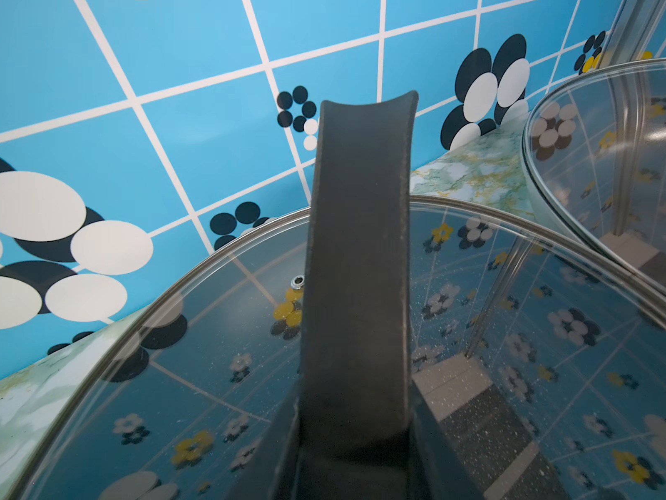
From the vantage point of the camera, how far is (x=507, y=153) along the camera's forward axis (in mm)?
355

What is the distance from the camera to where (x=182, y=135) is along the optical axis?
24.0 cm

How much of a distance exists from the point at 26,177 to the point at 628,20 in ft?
2.342

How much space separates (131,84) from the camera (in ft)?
0.678

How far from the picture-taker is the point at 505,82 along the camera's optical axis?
1.169 feet

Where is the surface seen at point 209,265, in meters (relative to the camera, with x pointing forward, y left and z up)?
(0.166, 0.071, -0.008)

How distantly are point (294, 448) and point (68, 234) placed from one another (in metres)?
0.284

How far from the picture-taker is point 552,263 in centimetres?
13.7

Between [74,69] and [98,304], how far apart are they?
206 millimetres

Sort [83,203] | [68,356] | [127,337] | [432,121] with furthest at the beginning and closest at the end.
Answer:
[432,121] → [68,356] → [83,203] → [127,337]

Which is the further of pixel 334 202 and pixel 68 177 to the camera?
pixel 68 177

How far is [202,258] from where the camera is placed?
31.8cm

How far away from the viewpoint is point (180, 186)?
265mm

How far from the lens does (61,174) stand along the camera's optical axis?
22.3 cm

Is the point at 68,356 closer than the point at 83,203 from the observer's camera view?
No

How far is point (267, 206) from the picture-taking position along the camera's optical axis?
1.035ft

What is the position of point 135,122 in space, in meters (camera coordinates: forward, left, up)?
(0.221, 0.152, 0.093)

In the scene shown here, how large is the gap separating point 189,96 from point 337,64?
133 millimetres

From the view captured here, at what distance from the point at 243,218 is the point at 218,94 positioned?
0.119 m

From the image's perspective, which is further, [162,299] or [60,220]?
[60,220]

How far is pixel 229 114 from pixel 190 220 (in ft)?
0.352

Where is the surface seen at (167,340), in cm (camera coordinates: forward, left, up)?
(15.3, 8.6, -4.4)

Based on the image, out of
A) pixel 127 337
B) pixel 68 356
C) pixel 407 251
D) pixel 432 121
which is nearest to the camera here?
pixel 407 251
